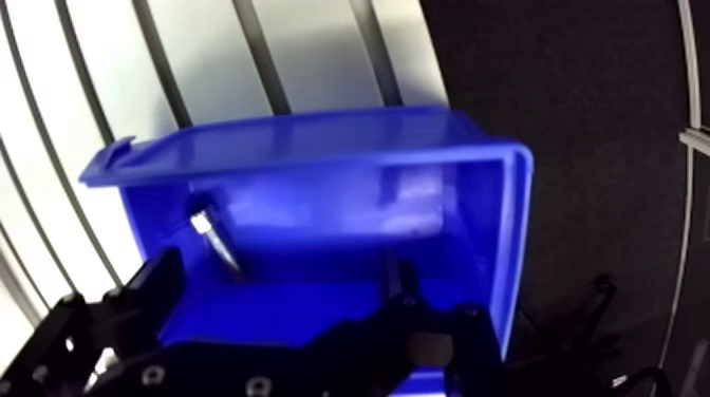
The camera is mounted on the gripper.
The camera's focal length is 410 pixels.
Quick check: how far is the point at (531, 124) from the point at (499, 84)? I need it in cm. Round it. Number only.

15

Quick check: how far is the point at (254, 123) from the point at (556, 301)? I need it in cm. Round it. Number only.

145

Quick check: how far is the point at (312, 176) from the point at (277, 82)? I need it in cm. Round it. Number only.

5

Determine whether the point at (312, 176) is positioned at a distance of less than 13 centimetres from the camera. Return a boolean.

False

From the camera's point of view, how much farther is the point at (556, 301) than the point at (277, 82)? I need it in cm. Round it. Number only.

115

